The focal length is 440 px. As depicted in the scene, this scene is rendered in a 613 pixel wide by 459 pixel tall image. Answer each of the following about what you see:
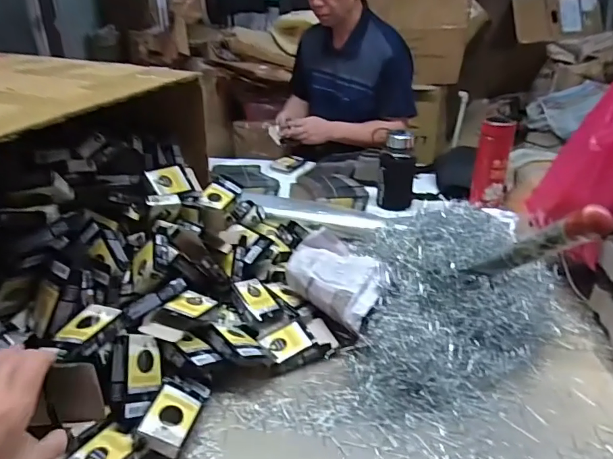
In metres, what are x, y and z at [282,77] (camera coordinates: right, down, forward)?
(-0.126, -0.796, 2.311)

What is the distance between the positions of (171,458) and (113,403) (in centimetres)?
8.8

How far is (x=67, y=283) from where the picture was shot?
1.644 feet

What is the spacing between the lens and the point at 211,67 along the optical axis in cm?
250.8

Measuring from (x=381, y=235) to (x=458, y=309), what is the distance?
0.548 ft

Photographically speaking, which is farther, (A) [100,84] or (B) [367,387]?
(A) [100,84]

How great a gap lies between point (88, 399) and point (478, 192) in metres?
0.83

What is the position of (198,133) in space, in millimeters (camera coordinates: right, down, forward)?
(-201, -178, 815)

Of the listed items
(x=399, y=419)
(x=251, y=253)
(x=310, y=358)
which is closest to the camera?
(x=399, y=419)

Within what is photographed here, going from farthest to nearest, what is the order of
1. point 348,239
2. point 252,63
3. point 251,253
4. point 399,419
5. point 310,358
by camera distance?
point 252,63 → point 348,239 → point 251,253 → point 310,358 → point 399,419

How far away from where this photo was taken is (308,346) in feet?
1.90

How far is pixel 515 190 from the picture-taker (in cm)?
99.0

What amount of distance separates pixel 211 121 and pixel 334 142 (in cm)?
149.9

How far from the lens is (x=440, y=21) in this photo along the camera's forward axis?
2240 mm

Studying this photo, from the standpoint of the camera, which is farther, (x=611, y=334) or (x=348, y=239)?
(x=348, y=239)

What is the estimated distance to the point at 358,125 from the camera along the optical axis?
1355mm

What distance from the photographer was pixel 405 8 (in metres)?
2.21

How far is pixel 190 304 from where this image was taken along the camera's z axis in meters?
0.58

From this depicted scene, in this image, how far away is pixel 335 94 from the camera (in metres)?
1.43

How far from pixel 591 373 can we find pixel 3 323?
73.8cm

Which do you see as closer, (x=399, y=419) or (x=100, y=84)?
(x=399, y=419)

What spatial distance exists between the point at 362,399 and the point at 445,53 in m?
2.27

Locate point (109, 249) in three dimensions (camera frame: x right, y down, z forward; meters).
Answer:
(-0.258, 0.026, 0.576)
